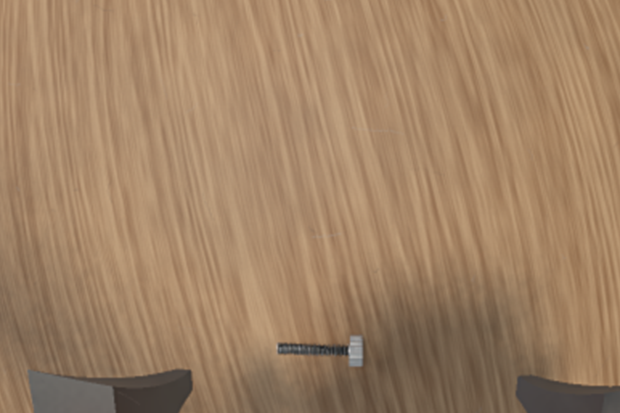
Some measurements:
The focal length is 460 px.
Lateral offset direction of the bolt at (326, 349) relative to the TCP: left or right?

left

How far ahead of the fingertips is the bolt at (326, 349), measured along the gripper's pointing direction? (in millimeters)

76 mm

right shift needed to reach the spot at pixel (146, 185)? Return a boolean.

false

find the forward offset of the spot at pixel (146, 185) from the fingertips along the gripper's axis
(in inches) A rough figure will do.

3 in

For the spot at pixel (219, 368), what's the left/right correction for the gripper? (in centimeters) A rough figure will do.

left 6 cm

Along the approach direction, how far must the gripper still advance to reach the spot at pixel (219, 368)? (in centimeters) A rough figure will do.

9 cm

